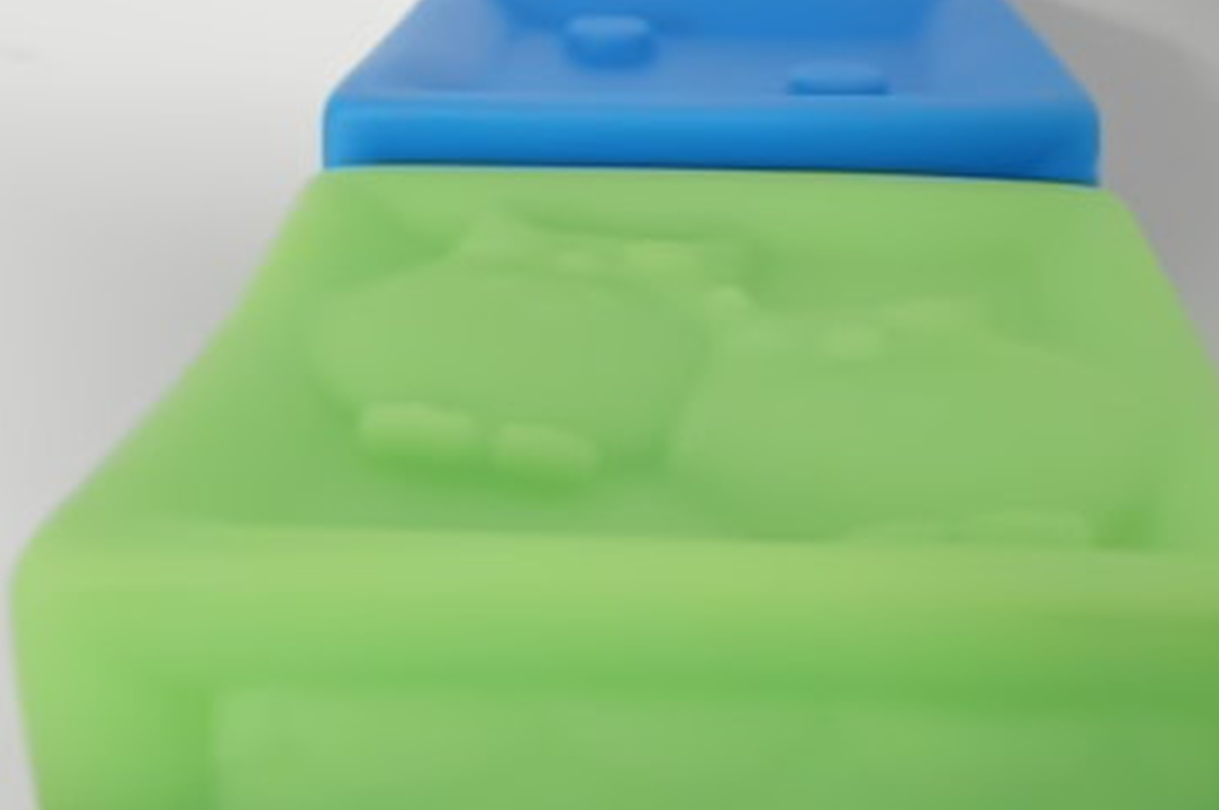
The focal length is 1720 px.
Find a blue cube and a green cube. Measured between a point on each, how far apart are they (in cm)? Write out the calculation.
Blue cube: at (798, 73), depth ≈ 12.4 cm
Green cube: at (631, 583), depth ≈ 7.0 cm
Difference in the image plane ≈ 2.6 cm
Depth difference = 12.4 - 7.0 = 5.4 cm
Distance = √(difference in the image plane² + depth difference²) = √(2.6² + 5.4²) = 6.0 cm
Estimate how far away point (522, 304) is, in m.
0.089
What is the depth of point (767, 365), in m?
0.086
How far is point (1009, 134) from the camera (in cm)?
11.8
